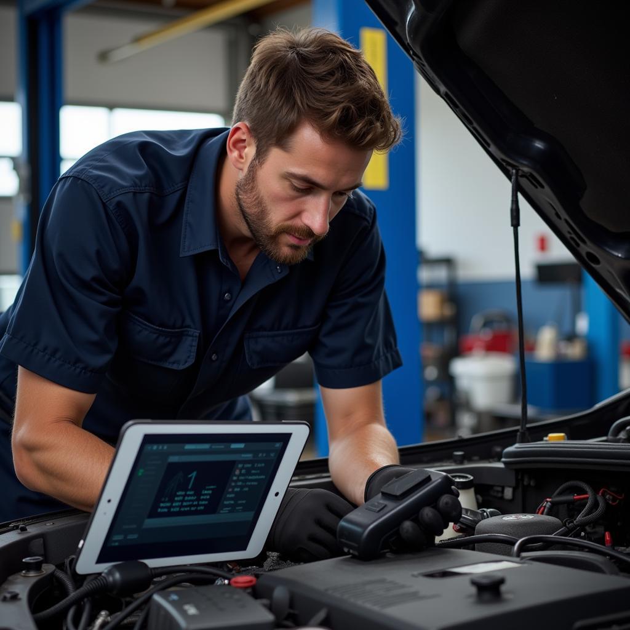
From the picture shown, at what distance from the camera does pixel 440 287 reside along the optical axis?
8.01 metres

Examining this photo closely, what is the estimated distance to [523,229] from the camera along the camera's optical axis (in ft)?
23.6

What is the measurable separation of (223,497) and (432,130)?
295 inches

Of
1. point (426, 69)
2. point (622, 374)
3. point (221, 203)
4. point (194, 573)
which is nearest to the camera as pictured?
point (194, 573)

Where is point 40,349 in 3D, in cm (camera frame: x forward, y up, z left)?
(115, -5, 36)

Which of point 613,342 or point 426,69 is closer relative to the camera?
point 426,69

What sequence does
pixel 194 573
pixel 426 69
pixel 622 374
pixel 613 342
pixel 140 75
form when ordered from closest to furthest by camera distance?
1. pixel 194 573
2. pixel 426 69
3. pixel 613 342
4. pixel 622 374
5. pixel 140 75

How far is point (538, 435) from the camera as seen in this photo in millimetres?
1509

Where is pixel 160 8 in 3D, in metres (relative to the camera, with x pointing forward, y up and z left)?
(8.42, 2.92, 1.47)

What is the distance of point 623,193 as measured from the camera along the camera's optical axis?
3.76ft

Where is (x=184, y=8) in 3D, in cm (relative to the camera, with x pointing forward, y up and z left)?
(844, 292, 124)

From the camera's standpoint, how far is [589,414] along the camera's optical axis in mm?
1543

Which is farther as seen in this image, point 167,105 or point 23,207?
point 167,105

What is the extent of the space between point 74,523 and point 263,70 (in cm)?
65

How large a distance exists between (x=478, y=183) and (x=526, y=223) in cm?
70

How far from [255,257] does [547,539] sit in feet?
2.19

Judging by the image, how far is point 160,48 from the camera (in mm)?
8461

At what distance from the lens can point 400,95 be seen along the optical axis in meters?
2.86

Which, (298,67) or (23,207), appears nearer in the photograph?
(298,67)

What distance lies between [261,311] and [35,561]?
0.59m

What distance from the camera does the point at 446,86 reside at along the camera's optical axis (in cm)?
111

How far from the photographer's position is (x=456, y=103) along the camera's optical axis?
44.6 inches

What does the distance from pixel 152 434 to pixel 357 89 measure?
59 centimetres
